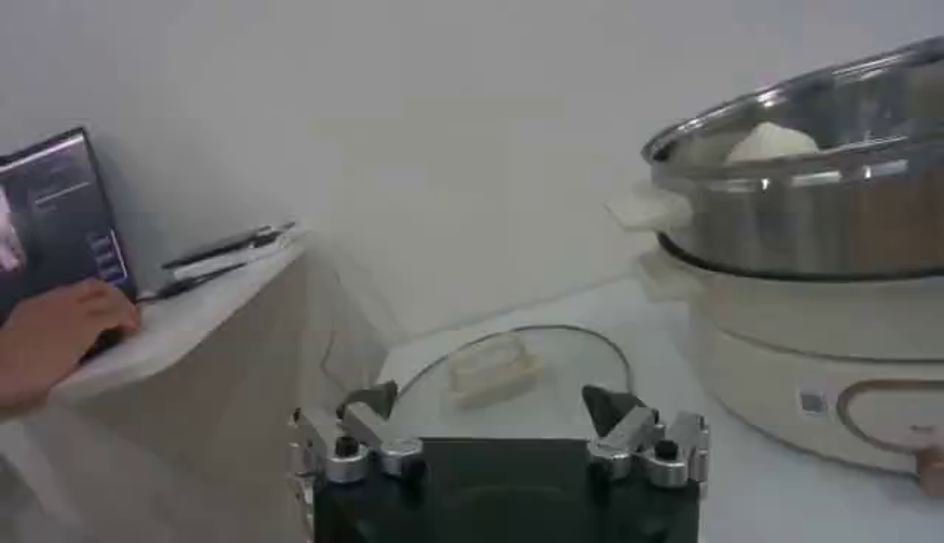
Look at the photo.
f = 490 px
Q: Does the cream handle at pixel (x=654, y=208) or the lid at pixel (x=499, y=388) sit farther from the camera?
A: lid
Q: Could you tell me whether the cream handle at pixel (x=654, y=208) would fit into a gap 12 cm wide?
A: Yes.
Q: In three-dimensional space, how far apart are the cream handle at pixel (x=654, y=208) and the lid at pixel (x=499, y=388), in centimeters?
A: 27.7
